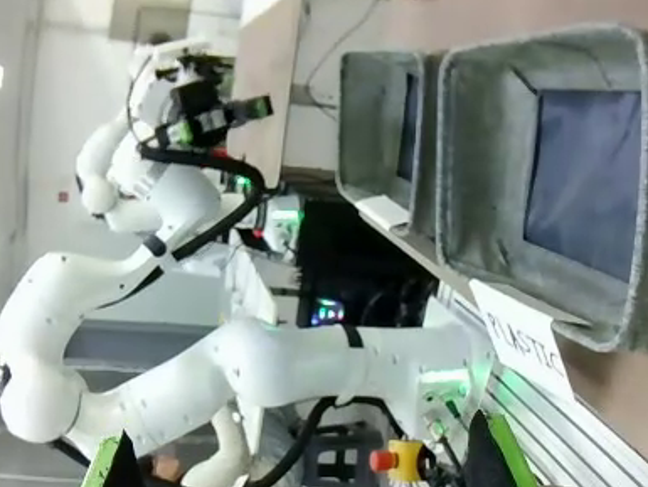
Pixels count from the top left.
Between the spot at pixel (x=430, y=476) and the spot at pixel (x=637, y=19), what's closest to the camera?
=> the spot at pixel (x=637, y=19)
Between the spot at pixel (x=430, y=467) and the spot at pixel (x=39, y=472), what's closest to the camera?
=> the spot at pixel (x=430, y=467)
Between the spot at pixel (x=303, y=186) and the spot at pixel (x=362, y=486), what's closest to the camera?
=> the spot at pixel (x=303, y=186)
I'd like the distance from the camera to the spot at pixel (x=298, y=74).
=> about 6.2 feet
